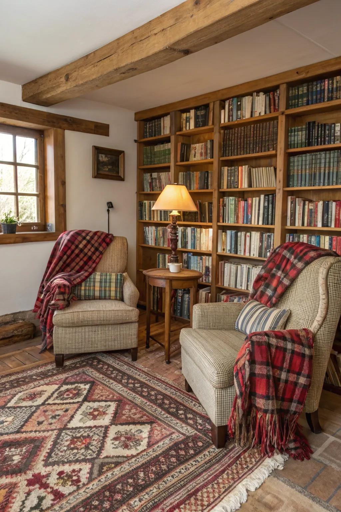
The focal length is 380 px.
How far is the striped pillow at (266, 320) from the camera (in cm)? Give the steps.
Edge pixels: (237, 317), (288, 317)
Real span ≈ 30.1 cm
Apparent span = 288 - 237 = 51 px
Depth = focal length × real span / apparent span = 380 × 30.1 / 51 = 224.3 cm
